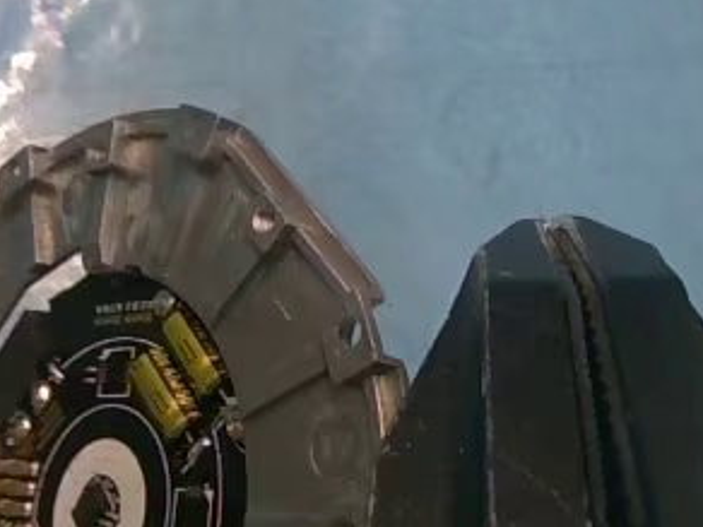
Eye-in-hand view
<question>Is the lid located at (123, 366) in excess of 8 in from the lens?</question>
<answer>no</answer>
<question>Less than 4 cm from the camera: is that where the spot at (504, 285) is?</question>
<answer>no</answer>
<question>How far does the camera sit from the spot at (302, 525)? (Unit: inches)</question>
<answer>4.3</answer>
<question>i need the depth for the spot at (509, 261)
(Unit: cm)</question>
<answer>8.6</answer>
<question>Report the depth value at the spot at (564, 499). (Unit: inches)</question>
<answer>2.5</answer>
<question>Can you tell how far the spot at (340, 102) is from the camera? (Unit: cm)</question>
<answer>23.8</answer>
